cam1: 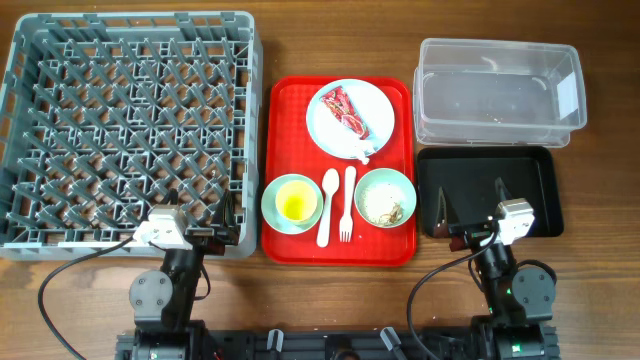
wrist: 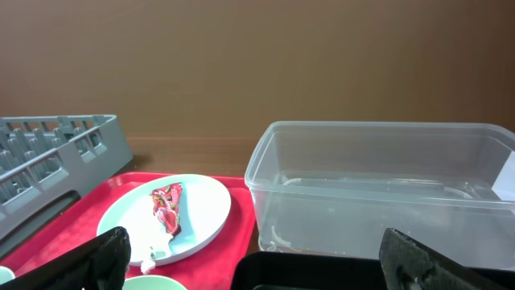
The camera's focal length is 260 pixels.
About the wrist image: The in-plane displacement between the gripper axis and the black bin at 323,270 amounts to 6.7 centimetres to the right and 15.1 centimetres down.
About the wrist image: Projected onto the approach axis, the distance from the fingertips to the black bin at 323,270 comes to 11.2 centimetres.
